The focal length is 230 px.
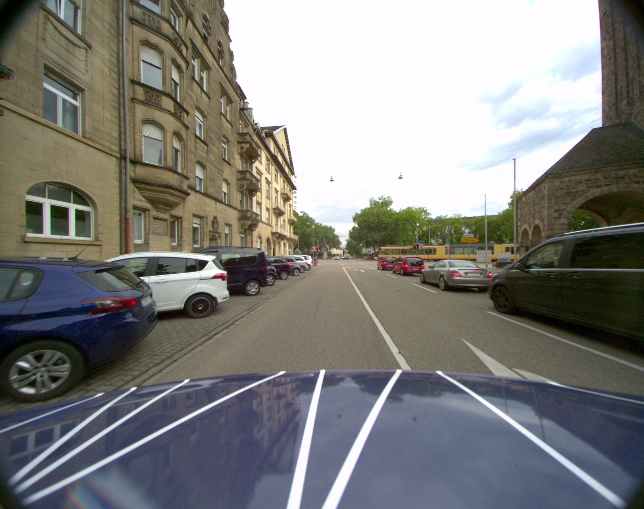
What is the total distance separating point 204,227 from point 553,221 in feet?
78.8

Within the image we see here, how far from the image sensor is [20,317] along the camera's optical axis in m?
2.29

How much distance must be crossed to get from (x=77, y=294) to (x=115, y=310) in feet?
1.26

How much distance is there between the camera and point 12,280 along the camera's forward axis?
94.4 inches

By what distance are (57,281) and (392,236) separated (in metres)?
78.4

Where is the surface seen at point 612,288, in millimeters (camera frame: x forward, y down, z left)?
(3348, 460, -4278)

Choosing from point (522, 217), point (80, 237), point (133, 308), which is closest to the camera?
point (133, 308)

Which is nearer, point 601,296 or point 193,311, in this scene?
point 601,296

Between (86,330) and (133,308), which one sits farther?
(133,308)

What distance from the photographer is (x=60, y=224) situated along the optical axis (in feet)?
25.7

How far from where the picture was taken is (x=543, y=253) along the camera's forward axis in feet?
15.2

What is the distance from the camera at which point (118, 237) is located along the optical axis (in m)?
9.53

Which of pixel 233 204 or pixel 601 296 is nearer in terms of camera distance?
pixel 601 296

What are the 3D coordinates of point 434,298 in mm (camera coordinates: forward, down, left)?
(8406, 1539, -4147)

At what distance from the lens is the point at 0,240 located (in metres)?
6.22

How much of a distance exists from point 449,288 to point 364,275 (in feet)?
31.4

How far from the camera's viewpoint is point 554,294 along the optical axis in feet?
13.8

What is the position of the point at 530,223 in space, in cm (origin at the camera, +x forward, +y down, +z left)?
(1884, -283, -1728)

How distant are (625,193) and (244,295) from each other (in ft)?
75.7

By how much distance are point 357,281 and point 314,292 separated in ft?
14.7

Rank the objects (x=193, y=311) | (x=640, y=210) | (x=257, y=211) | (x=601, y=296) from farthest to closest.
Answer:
(x=257, y=211) > (x=640, y=210) > (x=193, y=311) > (x=601, y=296)

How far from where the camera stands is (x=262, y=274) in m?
8.69

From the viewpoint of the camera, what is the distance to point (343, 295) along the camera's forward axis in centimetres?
968
